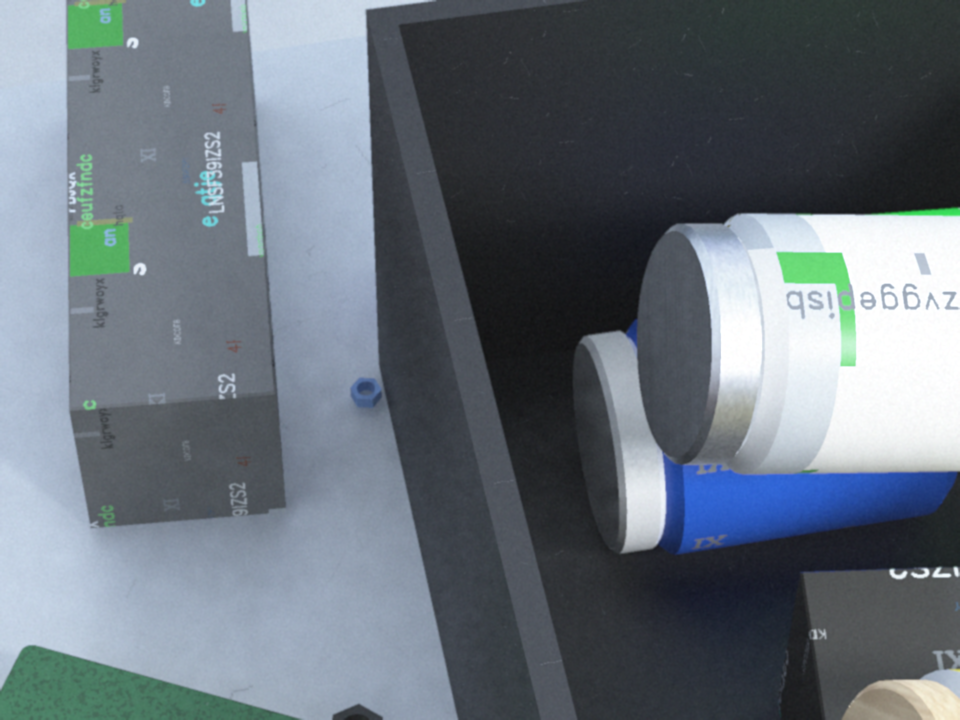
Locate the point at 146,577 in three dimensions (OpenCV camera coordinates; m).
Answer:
(-0.111, 0.073, 0.862)

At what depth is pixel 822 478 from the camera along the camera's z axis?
82.1 centimetres

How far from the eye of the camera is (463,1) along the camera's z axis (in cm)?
79.4

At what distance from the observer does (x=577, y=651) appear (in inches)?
33.09

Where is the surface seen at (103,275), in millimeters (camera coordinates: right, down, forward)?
(-126, -28, 862)

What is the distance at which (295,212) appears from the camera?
970 millimetres

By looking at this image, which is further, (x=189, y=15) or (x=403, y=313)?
(x=189, y=15)

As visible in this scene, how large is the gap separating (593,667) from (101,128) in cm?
25.8

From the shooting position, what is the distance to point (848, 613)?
30.06 inches

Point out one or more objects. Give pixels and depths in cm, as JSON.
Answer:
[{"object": "jar", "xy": [804, 344], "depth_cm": 68.7}, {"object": "nut", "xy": [364, 386], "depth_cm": 91.3}]

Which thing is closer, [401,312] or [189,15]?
[401,312]

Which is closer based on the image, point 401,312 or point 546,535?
point 401,312

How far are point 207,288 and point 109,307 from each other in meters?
0.033

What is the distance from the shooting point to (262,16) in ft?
7.375

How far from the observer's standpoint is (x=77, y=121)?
908mm

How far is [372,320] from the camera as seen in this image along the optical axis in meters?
0.936

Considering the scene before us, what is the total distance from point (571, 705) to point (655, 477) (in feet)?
0.627

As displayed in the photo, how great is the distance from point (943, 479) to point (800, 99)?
0.435ft
